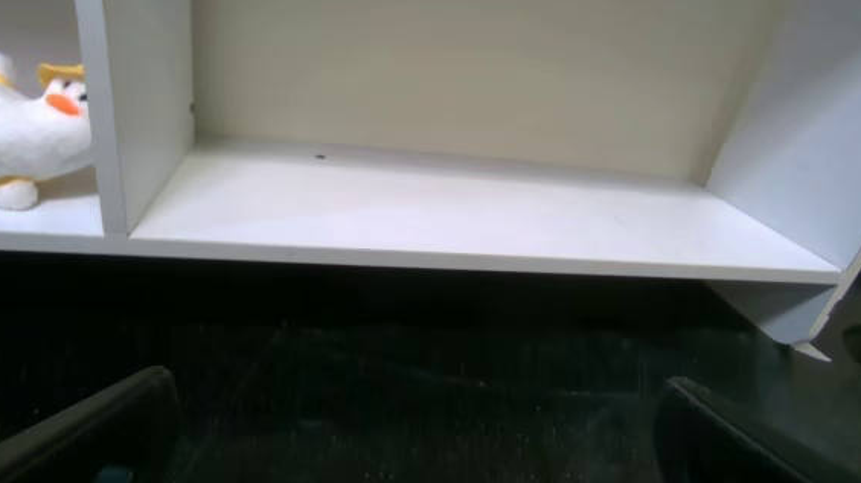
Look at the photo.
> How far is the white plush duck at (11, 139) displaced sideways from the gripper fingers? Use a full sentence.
The left/right gap between the gripper fingers and the white plush duck at (11, 139) measures 24.4 centimeters to the left.
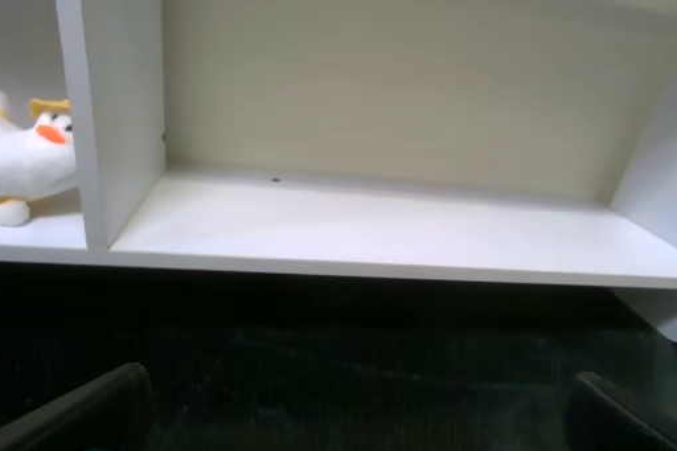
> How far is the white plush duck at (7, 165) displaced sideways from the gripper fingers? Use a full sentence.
The left/right gap between the gripper fingers and the white plush duck at (7, 165) measures 24.4 centimeters to the left.
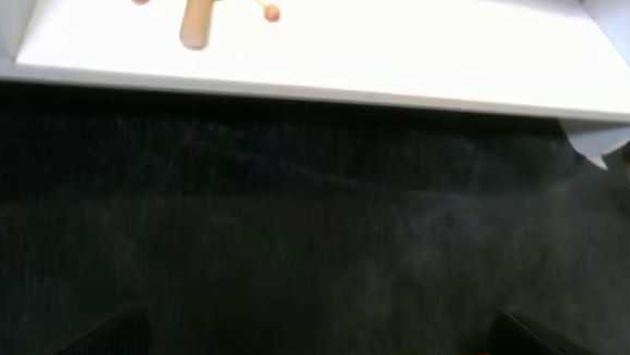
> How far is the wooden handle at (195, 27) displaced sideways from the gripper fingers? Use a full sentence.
The left/right gap between the gripper fingers and the wooden handle at (195, 27) measures 8.7 centimeters to the left.
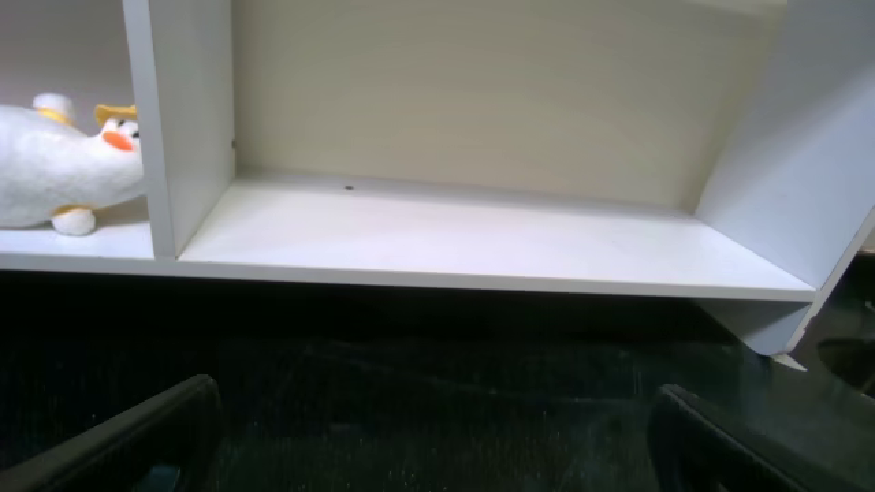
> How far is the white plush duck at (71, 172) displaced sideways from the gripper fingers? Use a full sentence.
The left/right gap between the gripper fingers and the white plush duck at (71, 172) measures 24.5 centimeters to the left.
